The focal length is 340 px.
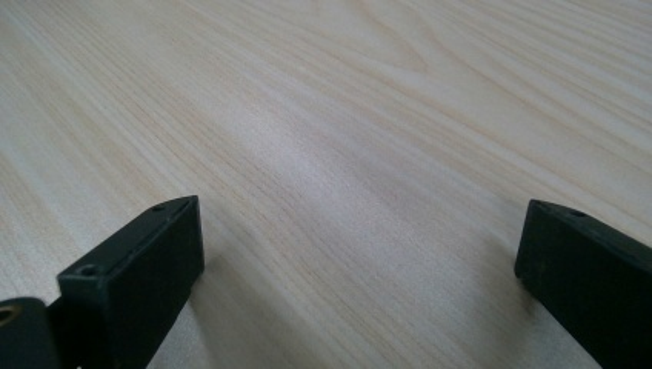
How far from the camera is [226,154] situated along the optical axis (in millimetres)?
115

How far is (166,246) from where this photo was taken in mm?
65

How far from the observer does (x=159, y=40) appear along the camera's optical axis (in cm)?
14.2

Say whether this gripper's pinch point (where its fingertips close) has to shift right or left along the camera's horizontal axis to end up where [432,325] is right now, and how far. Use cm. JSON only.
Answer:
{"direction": "right", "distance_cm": 2.0}

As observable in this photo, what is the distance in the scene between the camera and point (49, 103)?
0.13 meters

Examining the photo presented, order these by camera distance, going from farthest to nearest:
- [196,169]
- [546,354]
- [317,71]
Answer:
[317,71]
[196,169]
[546,354]

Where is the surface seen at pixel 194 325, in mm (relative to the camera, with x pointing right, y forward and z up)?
(-35, 90, -38)

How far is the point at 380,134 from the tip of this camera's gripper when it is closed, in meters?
0.03

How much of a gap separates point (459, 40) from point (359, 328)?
12.2 cm

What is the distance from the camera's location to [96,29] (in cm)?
14.6

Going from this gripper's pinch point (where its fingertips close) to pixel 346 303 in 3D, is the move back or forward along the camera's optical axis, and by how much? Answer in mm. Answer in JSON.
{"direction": "back", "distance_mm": 20}

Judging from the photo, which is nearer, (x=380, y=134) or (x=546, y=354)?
(x=546, y=354)

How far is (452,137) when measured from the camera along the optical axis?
118mm

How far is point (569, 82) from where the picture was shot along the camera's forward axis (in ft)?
0.43

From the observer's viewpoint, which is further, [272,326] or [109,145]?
[109,145]

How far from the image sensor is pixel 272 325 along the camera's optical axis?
9.0 cm

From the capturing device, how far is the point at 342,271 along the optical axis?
96mm

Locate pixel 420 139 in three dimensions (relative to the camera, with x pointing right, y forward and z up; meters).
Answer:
(0.033, 0.118, 0.016)

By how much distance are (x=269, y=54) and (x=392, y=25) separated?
0.182 feet

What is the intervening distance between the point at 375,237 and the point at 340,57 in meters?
0.08

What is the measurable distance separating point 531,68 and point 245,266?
0.13 meters

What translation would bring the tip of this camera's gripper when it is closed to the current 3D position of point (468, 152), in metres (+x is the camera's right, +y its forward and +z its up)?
(0.040, 0.003, 0.017)

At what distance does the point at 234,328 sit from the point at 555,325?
0.09 meters

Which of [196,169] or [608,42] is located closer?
[196,169]

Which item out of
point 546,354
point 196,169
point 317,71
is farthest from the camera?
point 317,71

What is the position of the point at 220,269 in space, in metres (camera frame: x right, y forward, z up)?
(-0.030, 0.097, -0.025)
